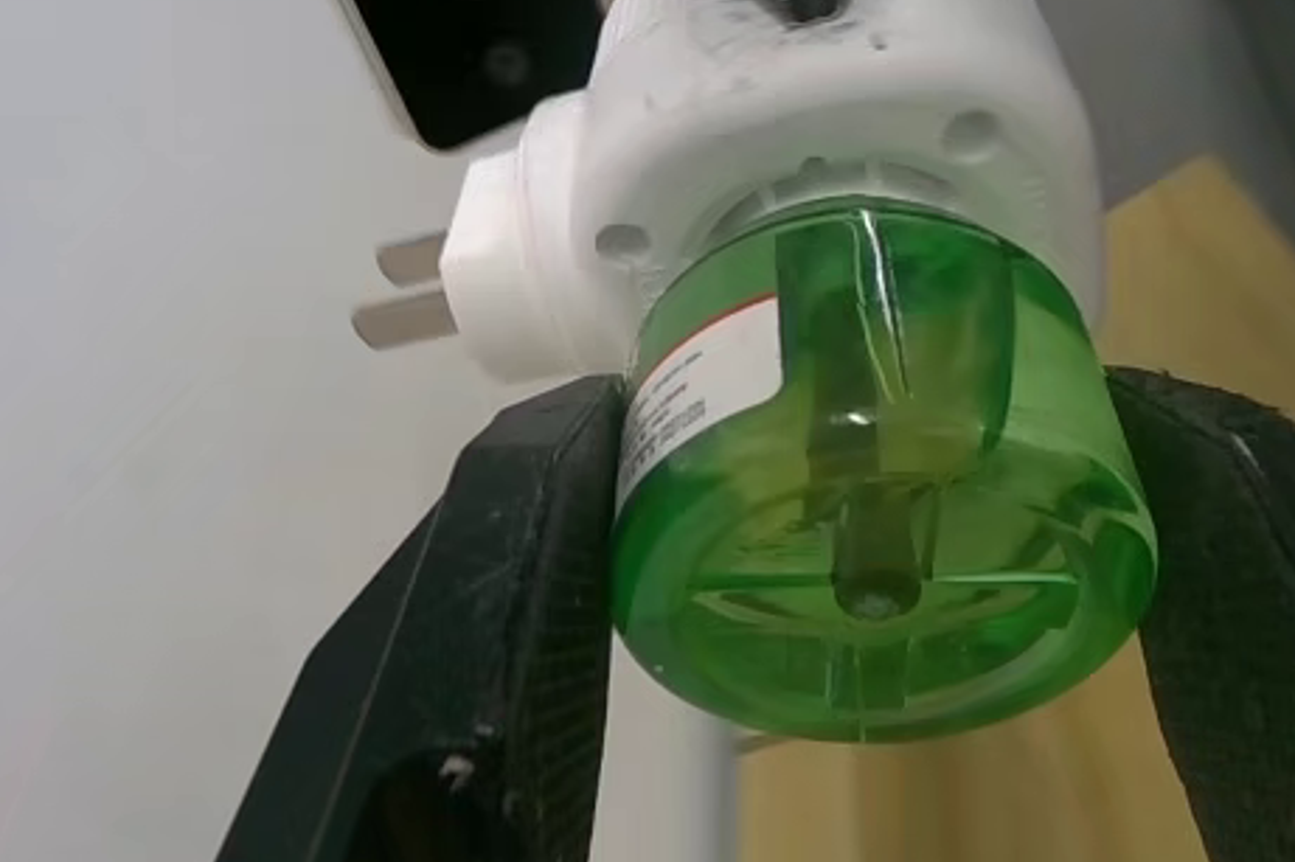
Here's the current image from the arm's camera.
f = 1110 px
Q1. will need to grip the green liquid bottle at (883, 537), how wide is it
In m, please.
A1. In reality, the green liquid bottle at (883, 537) is 0.037 m wide.

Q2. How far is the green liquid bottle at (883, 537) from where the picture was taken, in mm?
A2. The z-distance from the camera to the green liquid bottle at (883, 537) is 79 mm.

